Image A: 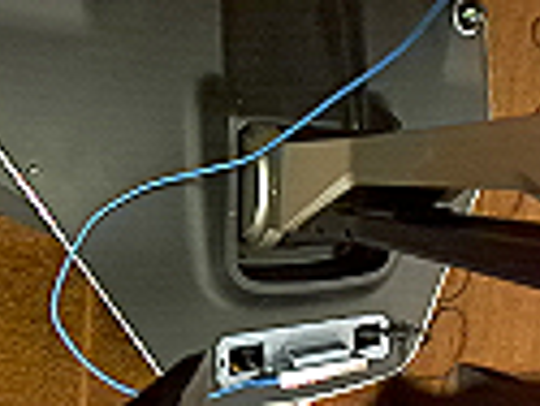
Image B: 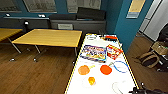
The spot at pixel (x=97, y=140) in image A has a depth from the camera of 15.2 inches.
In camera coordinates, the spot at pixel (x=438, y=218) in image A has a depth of 11.4 inches.
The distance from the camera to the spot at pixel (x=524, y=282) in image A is 9.1 inches.
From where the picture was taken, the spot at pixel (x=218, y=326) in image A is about 16.7 inches away.
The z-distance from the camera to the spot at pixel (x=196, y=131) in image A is 16.2 inches.
